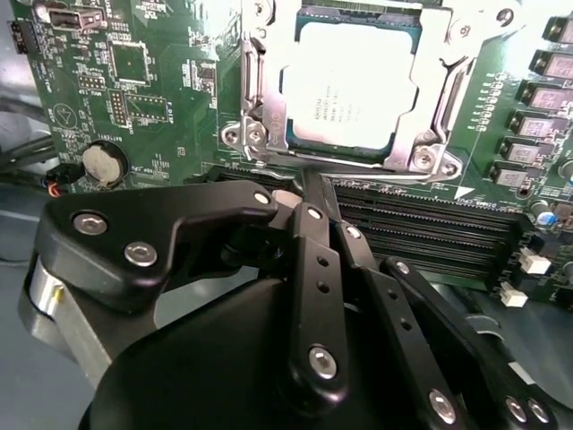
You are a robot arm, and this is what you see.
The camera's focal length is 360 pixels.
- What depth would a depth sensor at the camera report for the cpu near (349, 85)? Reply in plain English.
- About 13.1 cm.
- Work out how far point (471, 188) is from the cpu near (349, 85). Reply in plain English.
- 7.0 cm or so.
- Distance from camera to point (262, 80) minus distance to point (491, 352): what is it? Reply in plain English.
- It's 4.1 cm deeper.
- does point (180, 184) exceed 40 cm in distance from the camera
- no
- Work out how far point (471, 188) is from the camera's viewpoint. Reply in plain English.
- Around 15.0 cm.
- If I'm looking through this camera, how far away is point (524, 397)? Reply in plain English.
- The depth is 8.5 cm.
